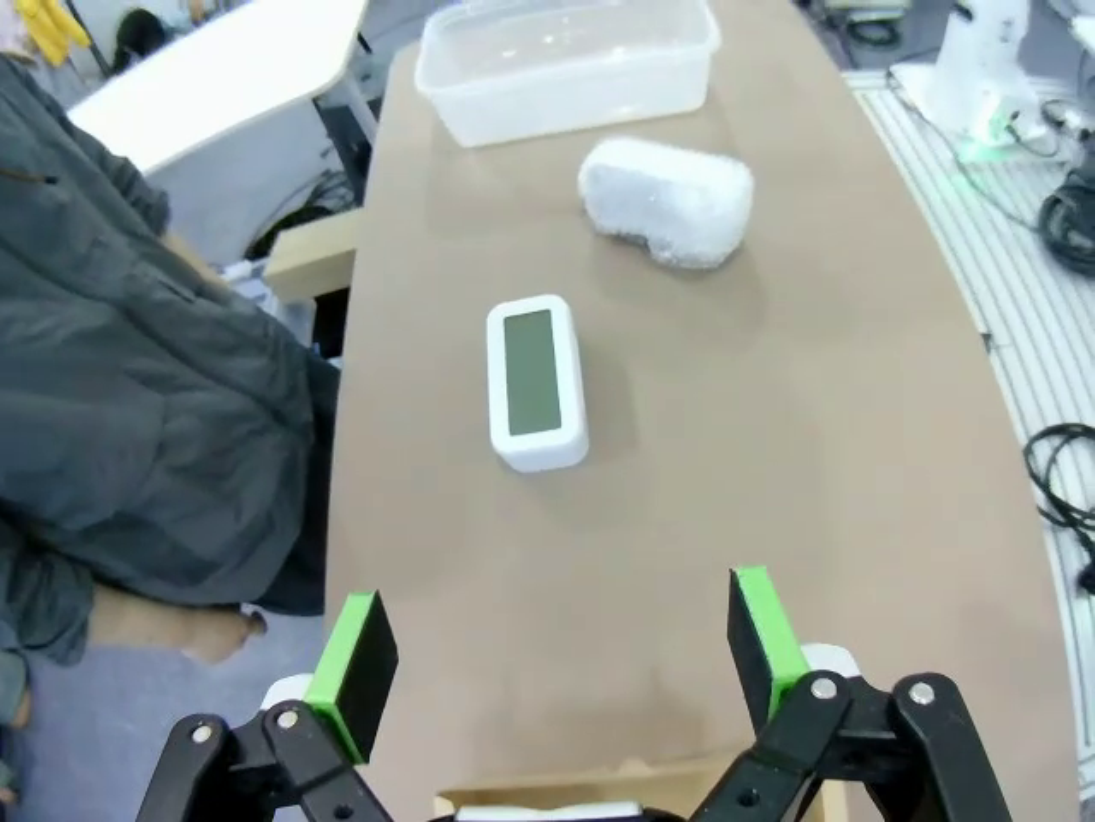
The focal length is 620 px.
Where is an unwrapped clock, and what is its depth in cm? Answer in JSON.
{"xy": [538, 381], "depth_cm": 47.8}
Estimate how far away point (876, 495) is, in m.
0.434
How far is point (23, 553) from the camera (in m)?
0.379
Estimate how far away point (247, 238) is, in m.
2.134
